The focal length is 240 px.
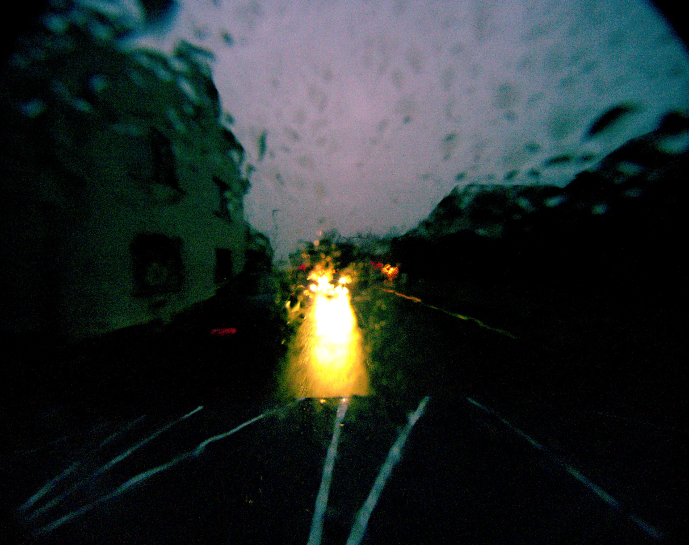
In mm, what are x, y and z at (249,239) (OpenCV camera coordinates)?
(-12934, -4754, 32336)

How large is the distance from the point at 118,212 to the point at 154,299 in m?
2.18

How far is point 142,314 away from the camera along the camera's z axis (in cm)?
578

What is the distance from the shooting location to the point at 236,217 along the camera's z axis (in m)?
11.2

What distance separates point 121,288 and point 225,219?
5.38 metres

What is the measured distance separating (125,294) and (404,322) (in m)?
7.41

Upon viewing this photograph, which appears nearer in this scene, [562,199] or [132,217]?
[132,217]

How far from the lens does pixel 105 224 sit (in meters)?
4.85

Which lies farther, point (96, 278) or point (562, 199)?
point (562, 199)

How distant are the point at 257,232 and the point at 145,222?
106ft

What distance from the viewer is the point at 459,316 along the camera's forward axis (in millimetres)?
8447

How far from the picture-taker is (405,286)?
19.9 metres

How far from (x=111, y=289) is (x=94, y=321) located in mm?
684

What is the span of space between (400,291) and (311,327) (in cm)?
1309

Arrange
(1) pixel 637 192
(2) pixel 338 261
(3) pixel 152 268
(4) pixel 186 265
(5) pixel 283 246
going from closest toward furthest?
1. (1) pixel 637 192
2. (3) pixel 152 268
3. (4) pixel 186 265
4. (5) pixel 283 246
5. (2) pixel 338 261

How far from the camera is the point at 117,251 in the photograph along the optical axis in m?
5.10

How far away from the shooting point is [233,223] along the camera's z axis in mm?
10980

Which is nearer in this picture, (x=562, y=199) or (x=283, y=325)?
(x=283, y=325)

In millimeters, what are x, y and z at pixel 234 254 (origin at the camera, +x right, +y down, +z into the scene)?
(-5052, -947, 10972)

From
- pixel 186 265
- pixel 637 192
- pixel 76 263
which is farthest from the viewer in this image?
pixel 186 265

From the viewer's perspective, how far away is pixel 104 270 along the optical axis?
4.82 meters

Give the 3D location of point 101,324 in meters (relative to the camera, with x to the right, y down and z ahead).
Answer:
(-4.79, 0.97, 4.75)

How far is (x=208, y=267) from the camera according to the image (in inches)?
341
